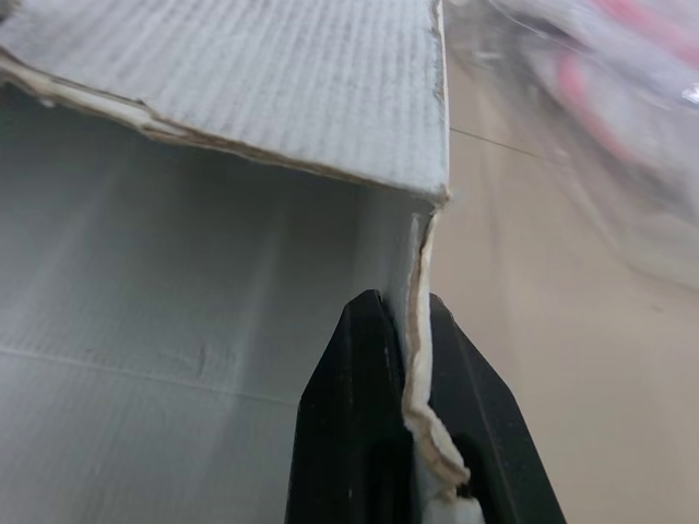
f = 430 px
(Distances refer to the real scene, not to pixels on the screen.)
**Question:** Any idea how far the spot at (158, 314) is from the spot at (153, 373)?
**Answer:** 0.7 inches

**Question:** Can you measure the spot at (235, 366) to the spot at (131, 290)?
**Answer:** 1.5 inches

**Question:** How far does the spot at (169, 414) lie from the point of view of this shot?
**Answer:** 4.4 inches

**Question:** How far is the spot at (153, 373) from me, looking through this camera?
**Answer:** 4.5 inches

**Question:** what is distance between the spot at (168, 302) and the spot at (169, 414)
**Answer:** 1.3 inches

**Question:** Need depth of the spot at (168, 302) from the camera.
**Answer:** 5.0 inches

**Question:** Camera distance of the spot at (158, 314)?
**Answer:** 4.9 inches

**Question:** please estimate depth for the spot at (235, 366)
**Answer:** 4.8 inches

